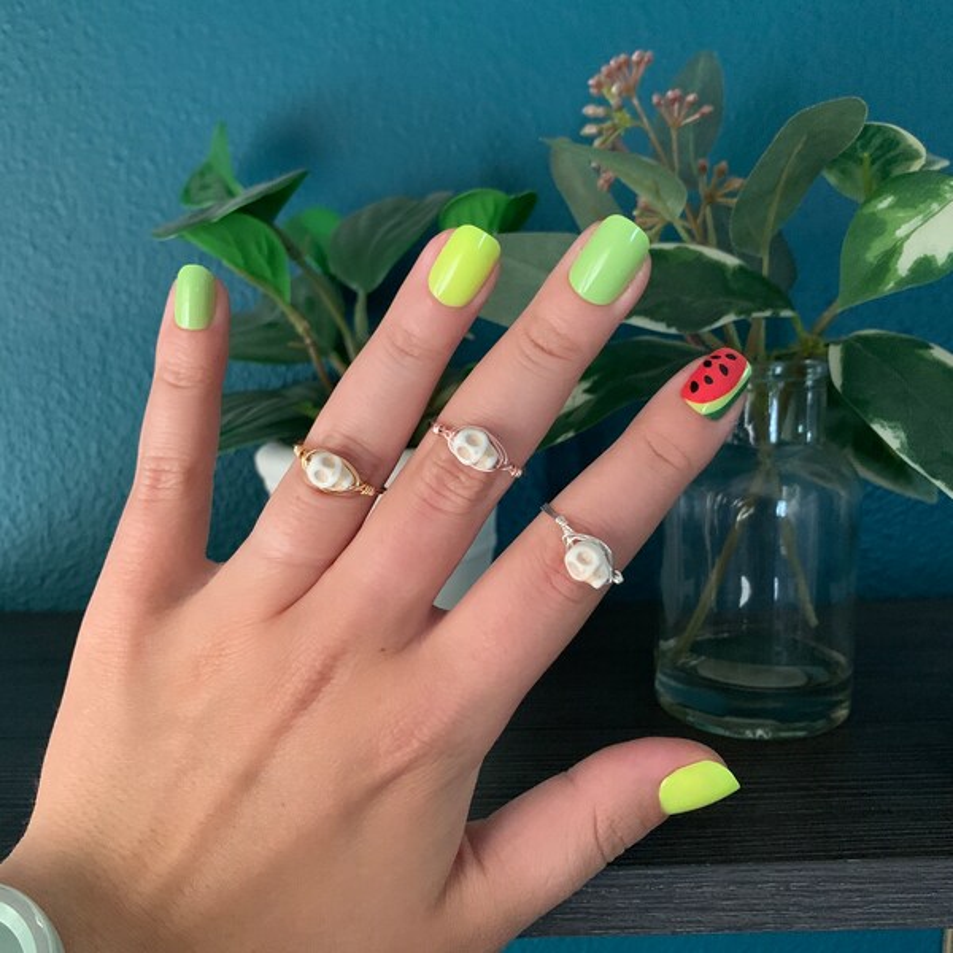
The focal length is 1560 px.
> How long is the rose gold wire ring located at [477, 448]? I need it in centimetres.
Maybe 2.1 centimetres.
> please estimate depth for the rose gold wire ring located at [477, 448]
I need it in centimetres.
Roughly 31.2 centimetres from the viewpoint.
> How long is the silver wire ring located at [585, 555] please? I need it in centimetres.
Maybe 2.1 centimetres.
